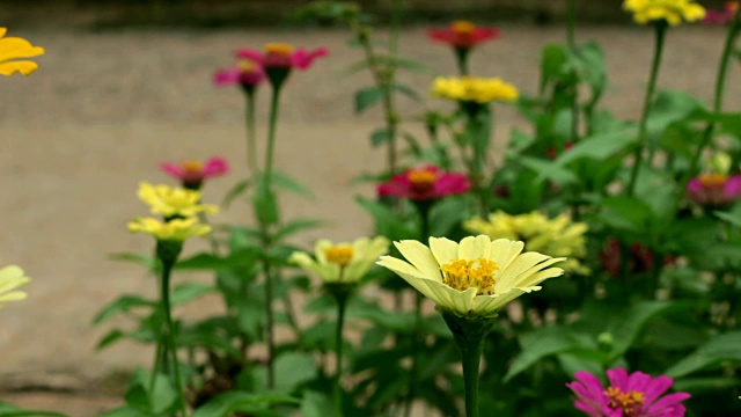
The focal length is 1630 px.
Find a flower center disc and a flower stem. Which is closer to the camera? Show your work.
Flower center disc: at (470, 275), depth ≈ 56.7 cm
Flower stem: at (717, 100), depth ≈ 83.7 cm
Compare the depths: 56.7 < 83.7
Closer to the camera: flower center disc
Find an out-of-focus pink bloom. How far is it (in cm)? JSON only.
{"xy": [424, 184], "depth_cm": 84.8}
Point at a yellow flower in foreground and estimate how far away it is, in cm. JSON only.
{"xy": [470, 272], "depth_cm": 56.8}
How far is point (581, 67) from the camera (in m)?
0.935
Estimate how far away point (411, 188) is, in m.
0.856
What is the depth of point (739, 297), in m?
0.887
